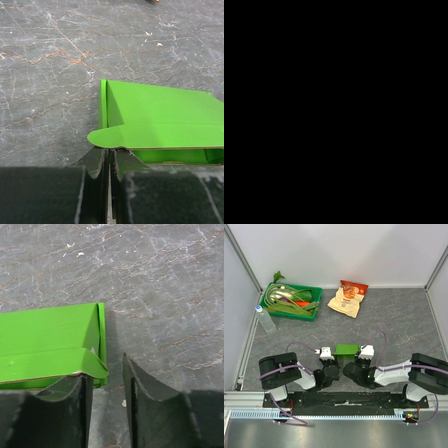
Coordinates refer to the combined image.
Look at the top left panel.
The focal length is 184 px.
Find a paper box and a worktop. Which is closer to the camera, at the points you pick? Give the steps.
Paper box: at (170, 112), depth ≈ 14.3 cm
Worktop: at (30, 70), depth ≈ 19.4 cm
Comparison: 14.3 < 19.4
Closer to the camera: paper box
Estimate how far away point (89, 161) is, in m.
0.088
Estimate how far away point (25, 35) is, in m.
0.213
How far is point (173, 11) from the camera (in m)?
0.332
